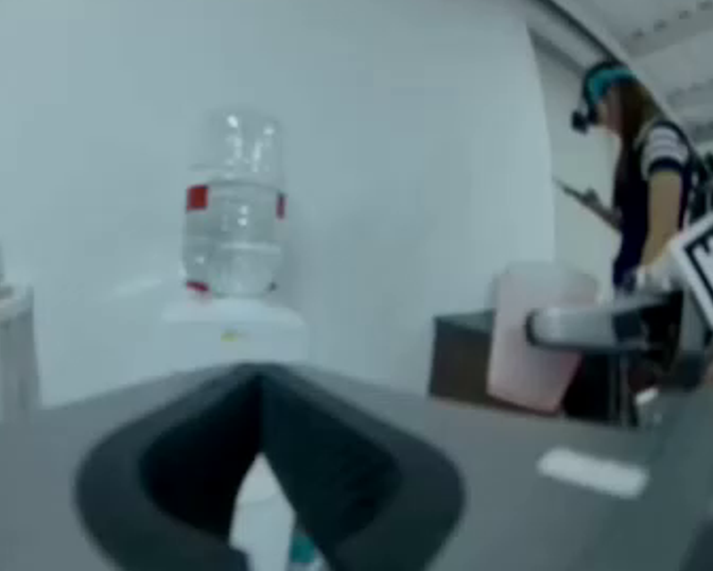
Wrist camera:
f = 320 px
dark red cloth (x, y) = No dark red cloth in this image
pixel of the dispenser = (236,279)
